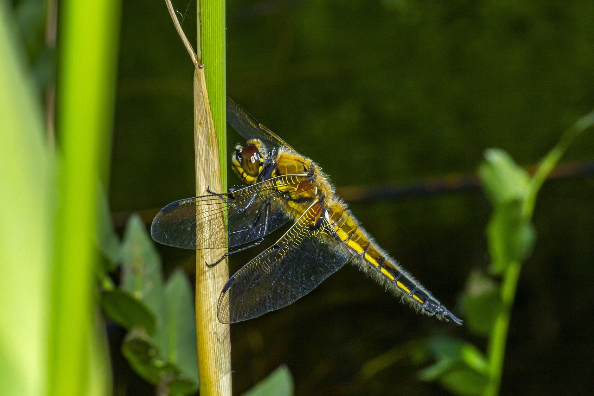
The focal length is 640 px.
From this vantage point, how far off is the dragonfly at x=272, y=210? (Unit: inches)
3.9
